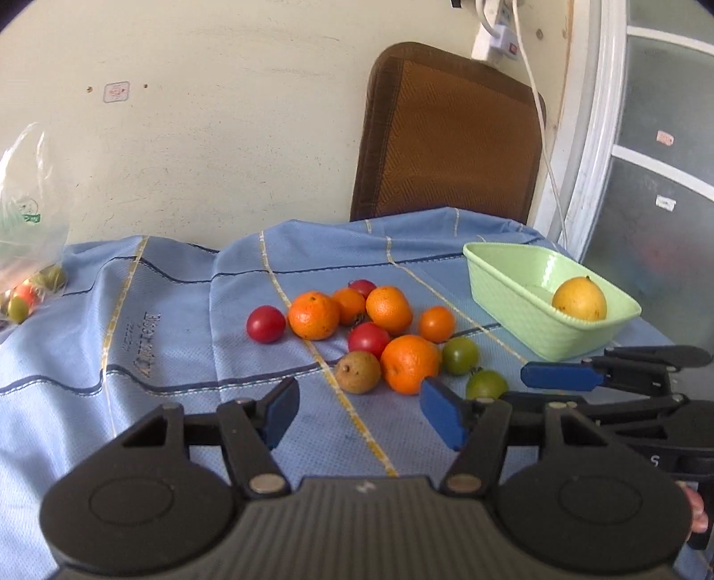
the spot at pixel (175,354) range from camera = 21 cm
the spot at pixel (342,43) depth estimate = 32 cm
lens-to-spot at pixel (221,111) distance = 31 cm
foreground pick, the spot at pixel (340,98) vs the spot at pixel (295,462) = The spot at pixel (295,462)
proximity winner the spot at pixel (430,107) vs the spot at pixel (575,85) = The spot at pixel (430,107)
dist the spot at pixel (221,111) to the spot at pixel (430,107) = 27 cm
